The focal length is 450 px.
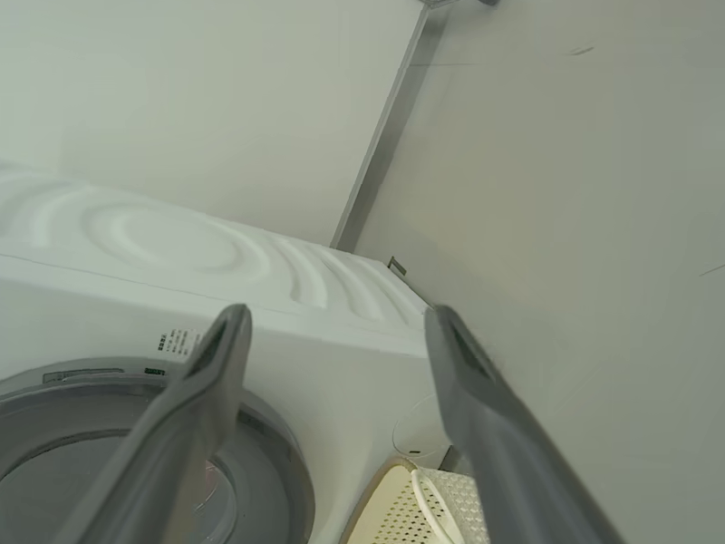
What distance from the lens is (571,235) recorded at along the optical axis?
634mm

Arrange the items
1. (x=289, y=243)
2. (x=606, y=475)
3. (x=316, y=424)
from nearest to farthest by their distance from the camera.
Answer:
(x=606, y=475), (x=316, y=424), (x=289, y=243)

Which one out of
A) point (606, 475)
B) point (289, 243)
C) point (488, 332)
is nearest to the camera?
point (606, 475)

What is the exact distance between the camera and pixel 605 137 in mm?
630

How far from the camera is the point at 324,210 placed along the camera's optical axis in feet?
3.807

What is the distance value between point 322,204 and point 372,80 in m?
0.310

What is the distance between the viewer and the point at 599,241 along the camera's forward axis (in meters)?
0.592

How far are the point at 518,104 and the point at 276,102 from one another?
526mm

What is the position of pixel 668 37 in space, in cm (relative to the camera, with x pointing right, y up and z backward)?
(37.2, 28.6, -58.9)

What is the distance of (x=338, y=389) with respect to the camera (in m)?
0.570

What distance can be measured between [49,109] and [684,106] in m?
1.102

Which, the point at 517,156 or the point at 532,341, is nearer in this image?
the point at 532,341

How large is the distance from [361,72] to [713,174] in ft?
2.541

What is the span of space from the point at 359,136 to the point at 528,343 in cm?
68.9

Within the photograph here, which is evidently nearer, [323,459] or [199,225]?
[323,459]

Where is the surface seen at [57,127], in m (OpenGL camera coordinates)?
(-0.659, 0.315, -0.918)

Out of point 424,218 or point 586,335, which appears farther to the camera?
point 424,218

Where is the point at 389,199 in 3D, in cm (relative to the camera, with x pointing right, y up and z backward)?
(6.4, 18.4, -116.3)

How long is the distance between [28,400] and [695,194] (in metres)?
0.735

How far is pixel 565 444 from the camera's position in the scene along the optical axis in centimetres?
54.3

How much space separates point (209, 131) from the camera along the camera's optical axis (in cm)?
101.4

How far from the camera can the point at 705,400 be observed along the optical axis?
0.434 m

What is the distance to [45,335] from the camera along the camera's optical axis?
1.416ft
